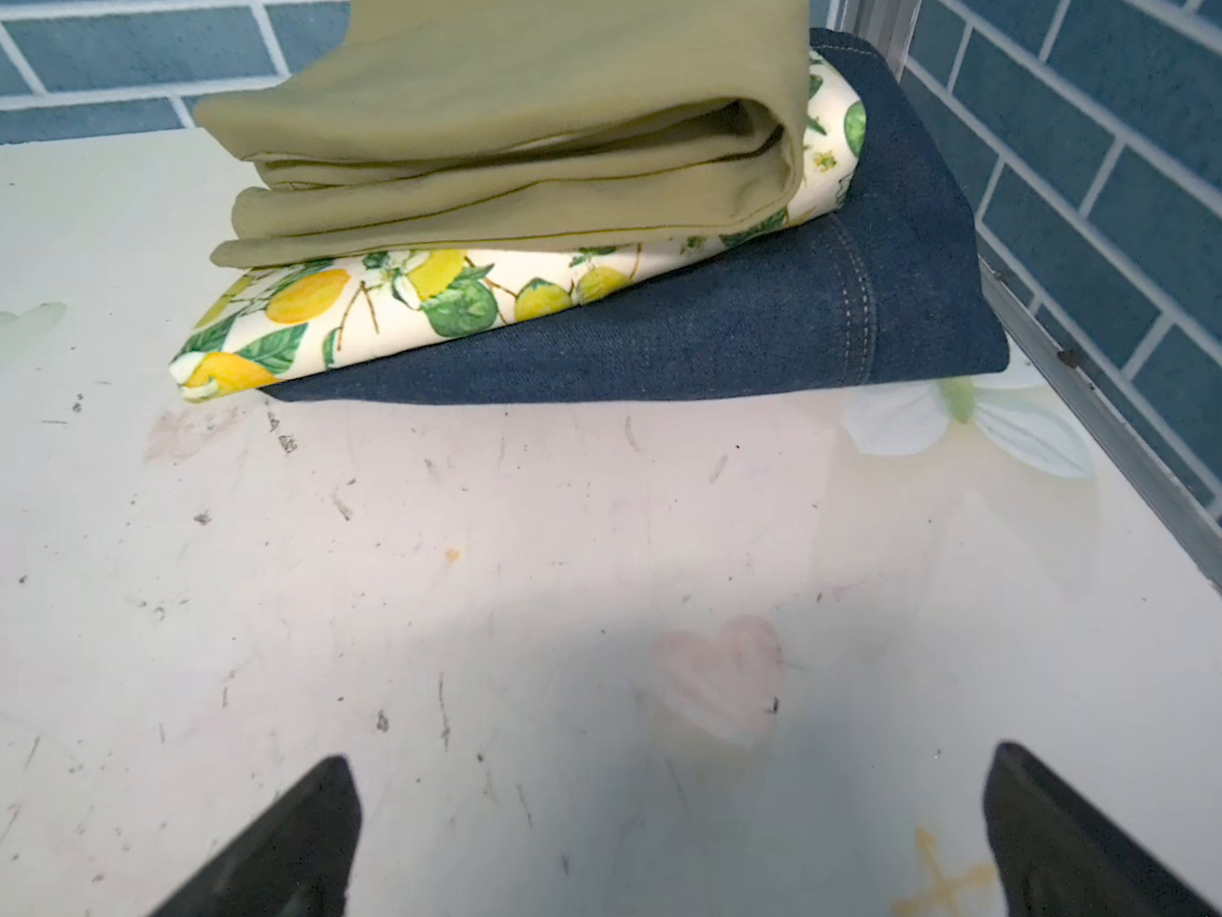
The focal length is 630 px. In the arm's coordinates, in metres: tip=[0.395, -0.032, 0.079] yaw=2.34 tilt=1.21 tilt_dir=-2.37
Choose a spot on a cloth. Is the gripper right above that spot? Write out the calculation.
Cloth: pixel (555, 93)
Where the gripper would land: (650, 863)
Gap right in the picture ≈ -0.029 m
Gap up in the picture ≈ 0.144 m
Picture right, in the arm's axes = (cos(yaw), sin(yaw)) = (cos(2.34), sin(2.34)) = (-0.696, 0.718)
Picture up, in the arm's axes = (-sin(yaw), cos(yaw)) = (-0.718, -0.696)
Move = gap right * picture right + gap up * picture up = -0.029 * (-0.696, 0.718) + 0.144 * (-0.718, -0.696) = (-0.083, -0.121) m
Target = tip + move = (0.395, -0.032) + (-0.083, -0.121) = (0.312, -0.153) m
Distance to move = sqrt((-0.083)^2 + (-0.121)^2) = 0.147 m
Lined up (within 0.02 m)? 0.147 >= 0.02, so no
